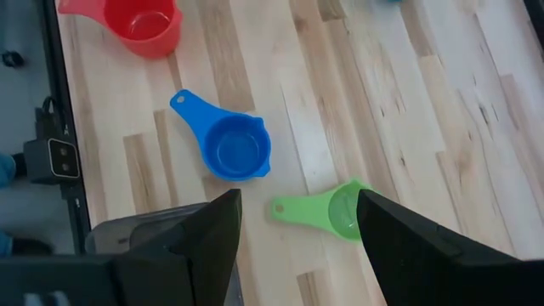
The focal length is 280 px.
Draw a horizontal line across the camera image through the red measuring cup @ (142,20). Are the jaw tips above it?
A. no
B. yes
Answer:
A
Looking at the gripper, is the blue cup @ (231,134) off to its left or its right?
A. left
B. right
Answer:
A
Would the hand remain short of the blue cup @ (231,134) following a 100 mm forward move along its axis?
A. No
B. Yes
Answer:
B
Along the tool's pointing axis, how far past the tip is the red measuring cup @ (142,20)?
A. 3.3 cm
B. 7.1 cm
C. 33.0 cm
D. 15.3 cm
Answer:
C
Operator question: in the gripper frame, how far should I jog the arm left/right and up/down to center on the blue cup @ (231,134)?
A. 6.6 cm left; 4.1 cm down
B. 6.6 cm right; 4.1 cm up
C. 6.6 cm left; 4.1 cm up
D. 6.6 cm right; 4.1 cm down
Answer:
A
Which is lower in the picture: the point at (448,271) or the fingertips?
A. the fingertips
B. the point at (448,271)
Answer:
B
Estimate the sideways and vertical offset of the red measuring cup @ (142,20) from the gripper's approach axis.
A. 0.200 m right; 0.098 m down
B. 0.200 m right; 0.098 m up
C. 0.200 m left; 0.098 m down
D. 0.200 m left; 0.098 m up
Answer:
D
